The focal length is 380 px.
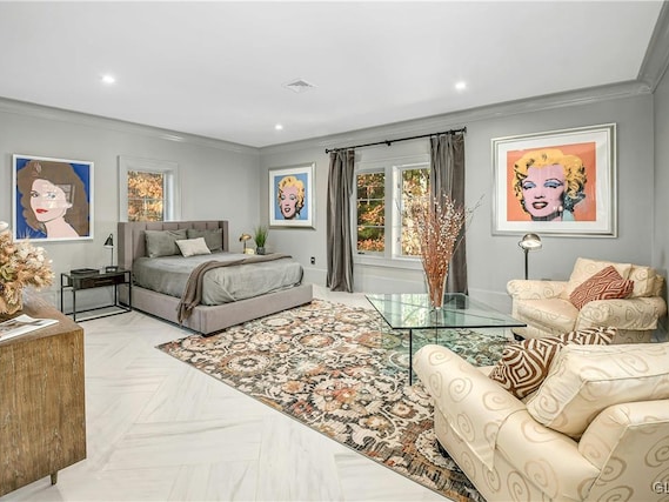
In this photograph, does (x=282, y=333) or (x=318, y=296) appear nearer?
(x=282, y=333)

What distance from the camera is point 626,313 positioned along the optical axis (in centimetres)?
297

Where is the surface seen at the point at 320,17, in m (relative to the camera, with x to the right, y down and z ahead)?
(-0.10, -1.60, 2.58)

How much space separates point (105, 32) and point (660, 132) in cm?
479

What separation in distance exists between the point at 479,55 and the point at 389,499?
332 cm

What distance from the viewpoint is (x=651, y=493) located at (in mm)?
1117

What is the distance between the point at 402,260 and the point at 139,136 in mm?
4291

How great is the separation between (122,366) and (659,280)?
4553 mm

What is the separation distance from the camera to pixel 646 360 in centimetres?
118

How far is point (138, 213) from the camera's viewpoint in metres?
5.59

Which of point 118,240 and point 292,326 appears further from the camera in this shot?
point 118,240

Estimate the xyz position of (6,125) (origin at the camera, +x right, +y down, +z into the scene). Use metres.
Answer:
(-3.77, -1.44, 4.15)

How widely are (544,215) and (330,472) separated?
3.91 meters

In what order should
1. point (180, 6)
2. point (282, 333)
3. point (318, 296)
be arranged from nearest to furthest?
point (180, 6) < point (282, 333) < point (318, 296)

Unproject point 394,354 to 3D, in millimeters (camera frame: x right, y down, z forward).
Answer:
(528, 921, 3372)

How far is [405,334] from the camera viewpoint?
13.0 ft

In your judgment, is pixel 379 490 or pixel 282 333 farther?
pixel 282 333

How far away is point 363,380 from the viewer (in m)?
2.86

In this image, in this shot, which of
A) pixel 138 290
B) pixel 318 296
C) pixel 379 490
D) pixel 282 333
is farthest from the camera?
pixel 318 296

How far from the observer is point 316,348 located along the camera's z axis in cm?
354

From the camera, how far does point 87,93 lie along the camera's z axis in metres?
3.93

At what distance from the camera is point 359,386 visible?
2.77 meters

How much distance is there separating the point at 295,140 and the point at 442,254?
4.34m
